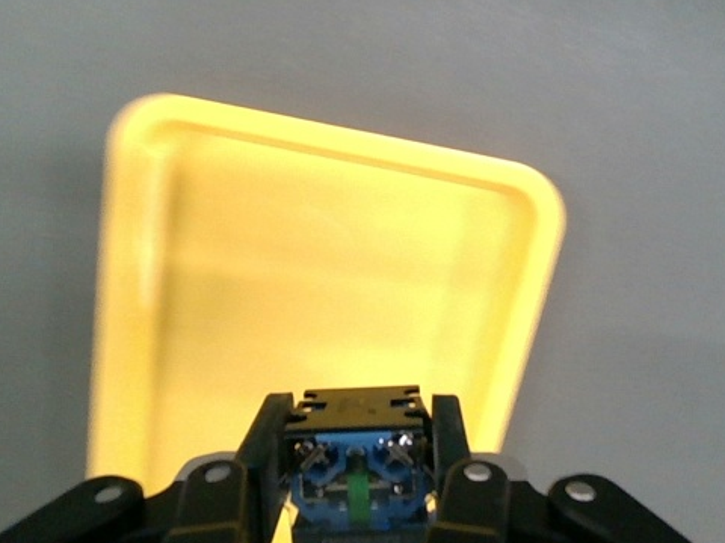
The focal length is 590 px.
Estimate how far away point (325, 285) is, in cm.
38.5
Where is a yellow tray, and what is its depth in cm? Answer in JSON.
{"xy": [287, 254], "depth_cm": 38.0}
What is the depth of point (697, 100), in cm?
35.4
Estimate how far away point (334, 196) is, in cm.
37.0
